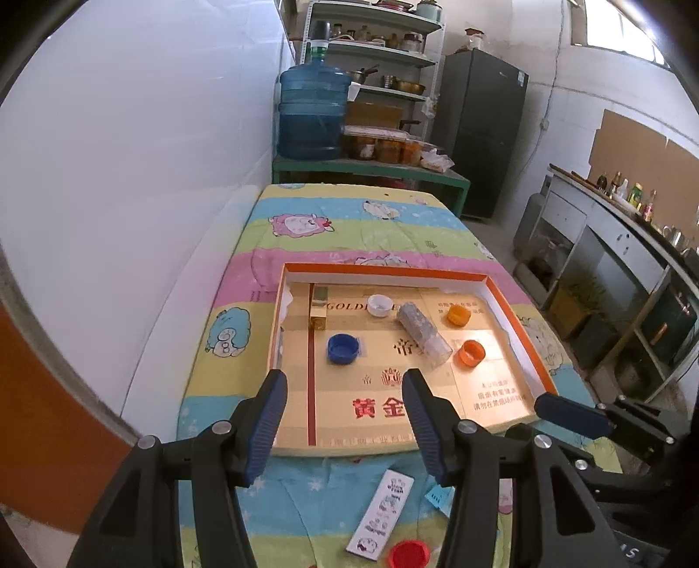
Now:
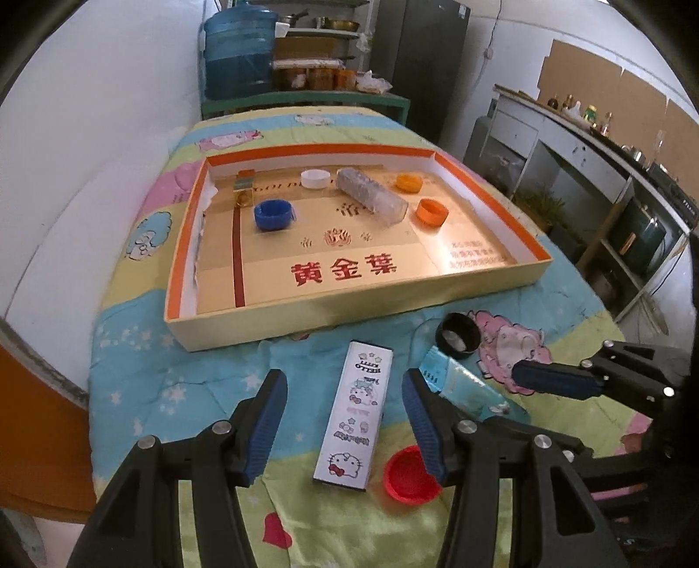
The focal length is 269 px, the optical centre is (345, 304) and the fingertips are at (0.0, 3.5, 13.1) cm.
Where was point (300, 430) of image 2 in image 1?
[343, 520]
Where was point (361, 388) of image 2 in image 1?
[388, 501]
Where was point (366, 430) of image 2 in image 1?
[385, 527]
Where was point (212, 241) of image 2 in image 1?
[290, 362]
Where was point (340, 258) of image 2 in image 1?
[390, 397]
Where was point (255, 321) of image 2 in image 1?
[323, 445]
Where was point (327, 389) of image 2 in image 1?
[365, 497]
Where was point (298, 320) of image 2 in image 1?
[354, 449]
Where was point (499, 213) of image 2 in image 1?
[527, 348]
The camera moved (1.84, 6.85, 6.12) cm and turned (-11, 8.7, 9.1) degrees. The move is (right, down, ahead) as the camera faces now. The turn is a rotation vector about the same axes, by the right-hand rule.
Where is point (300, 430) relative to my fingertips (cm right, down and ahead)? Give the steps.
Same point in image 1: (343, 520)
Lens distortion: too large to triangulate
Estimated depth ≈ 12.1 cm
Right of the camera ≈ -2.2 cm
Down from the camera ≈ 6.2 cm
From the fingertips = (right, down, depth) − fingertips = (-2.2, 6.2, 12.1) − (0.0, 3.5, 13.1) = (-2.2, 2.7, -1.0) cm
Would the fingertips close on that exact spot? no
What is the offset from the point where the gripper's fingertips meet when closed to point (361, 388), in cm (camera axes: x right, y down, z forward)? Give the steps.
Same point in image 1: (388, 501)
Lens distortion: too large to triangulate
Estimated depth ≈ 13.0 cm
Right of the camera = (x − centre x) × depth / focal length = (361 − 345) × 13.0 / 269 = 0.8 cm
Down from the camera = (y − centre y) × depth / focal length = (388 − 304) × 13.0 / 269 = 4.1 cm
From the fingertips = (right, down, depth) − fingertips = (0.8, 4.1, 13.0) − (0.0, 3.5, 13.1) = (0.8, 0.6, -0.1) cm
Would the fingertips close on that exact spot? yes
